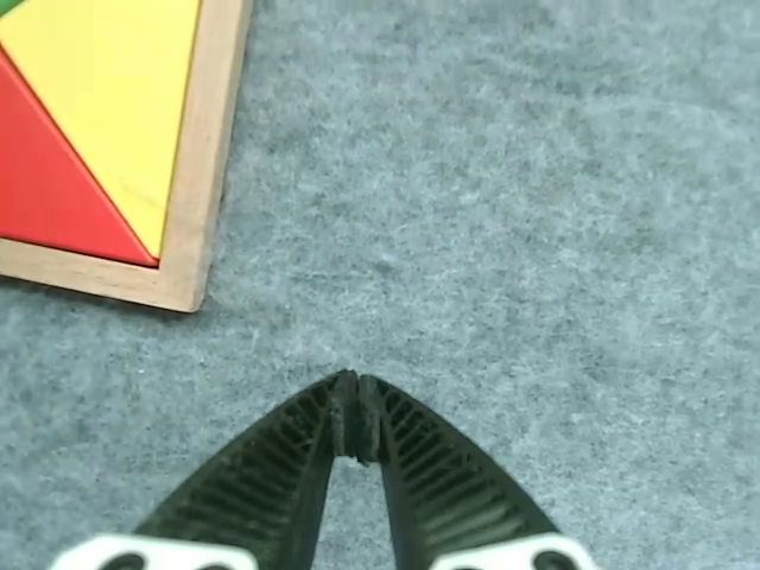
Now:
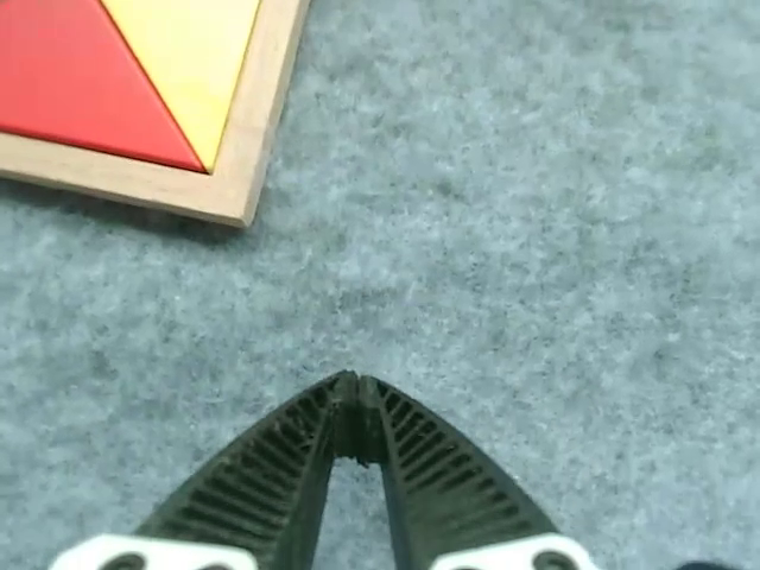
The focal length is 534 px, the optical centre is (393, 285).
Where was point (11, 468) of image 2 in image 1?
[23, 509]
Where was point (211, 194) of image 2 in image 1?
[160, 287]
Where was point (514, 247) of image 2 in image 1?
[447, 325]
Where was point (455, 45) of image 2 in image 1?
[397, 116]
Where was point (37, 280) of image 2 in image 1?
[13, 357]
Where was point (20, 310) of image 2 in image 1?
[3, 384]
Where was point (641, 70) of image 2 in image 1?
[586, 143]
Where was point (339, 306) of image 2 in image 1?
[287, 377]
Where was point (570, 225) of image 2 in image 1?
[500, 303]
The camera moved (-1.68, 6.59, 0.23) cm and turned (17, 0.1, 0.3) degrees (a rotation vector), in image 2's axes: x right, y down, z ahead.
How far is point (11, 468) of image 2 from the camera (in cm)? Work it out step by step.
In image 1: (23, 509)
Lens distortion: small
Without the rotation = (23, 509) rotated by (-17, -0.1, -0.3) degrees = (-51, 732)
Shift in y = 732 - 468 = 264 px
Pixels from centre = 732 - 285 = 447 px
Depth = (focal length * move down - pixels from centre * move ahead) / shift = (534 * 6.59 - 447 * 0.23) / 264 = (3519.06 - 102.81) / 264 = 3416.25 / 264 = 12.9 cm
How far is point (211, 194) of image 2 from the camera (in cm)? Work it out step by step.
In image 1: (160, 287)
Lens distortion: small
Without the rotation = (160, 287) rotated by (-17, -0.1, -0.3) degrees = (148, 452)
Shift in y = 452 - 194 = 258 px
Pixels from centre = 452 - 285 = 167 px
Depth = (focal length * move down - pixels from centre * move ahead) / shift = (534 * 6.59 - 167 * 0.23) / 258 = (3519.06 - 38.41) / 258 = 3480.65 / 258 = 13.5 cm
